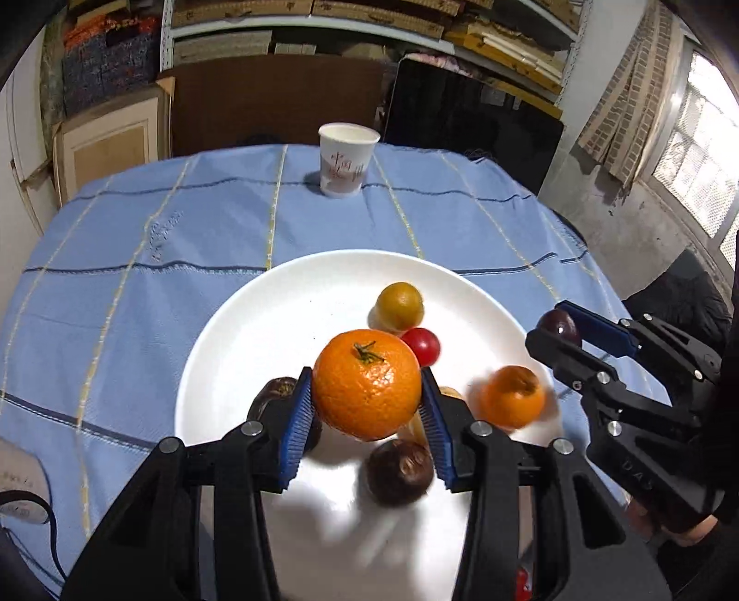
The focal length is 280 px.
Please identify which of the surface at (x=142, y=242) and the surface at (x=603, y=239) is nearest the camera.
surface at (x=142, y=242)

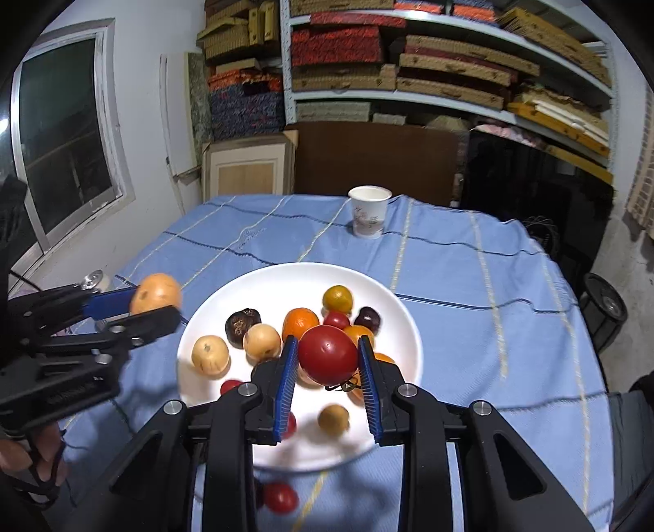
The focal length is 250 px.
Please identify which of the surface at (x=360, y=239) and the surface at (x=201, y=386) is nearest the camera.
surface at (x=201, y=386)

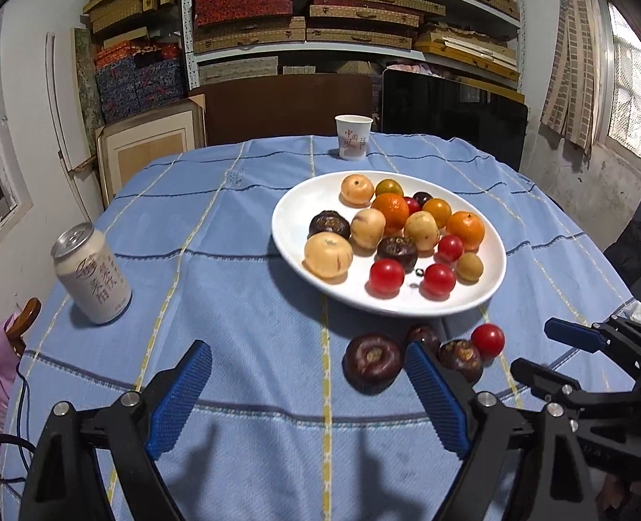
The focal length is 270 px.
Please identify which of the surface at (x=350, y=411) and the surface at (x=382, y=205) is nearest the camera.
surface at (x=350, y=411)

